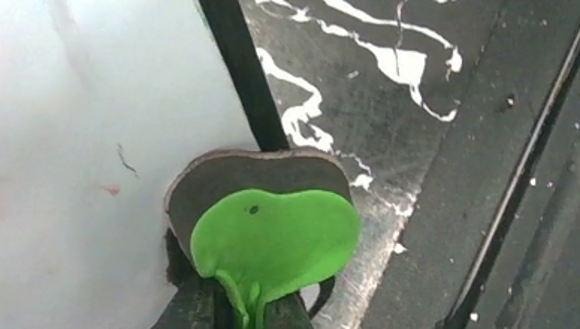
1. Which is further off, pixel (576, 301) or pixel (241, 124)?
pixel (576, 301)
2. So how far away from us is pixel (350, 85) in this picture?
24.1 centimeters
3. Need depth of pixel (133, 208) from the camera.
12.2 centimeters
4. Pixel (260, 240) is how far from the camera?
12.0 centimeters
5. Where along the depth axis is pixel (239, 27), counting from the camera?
10.7 centimeters
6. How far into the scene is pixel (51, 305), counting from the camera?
12.7 centimeters
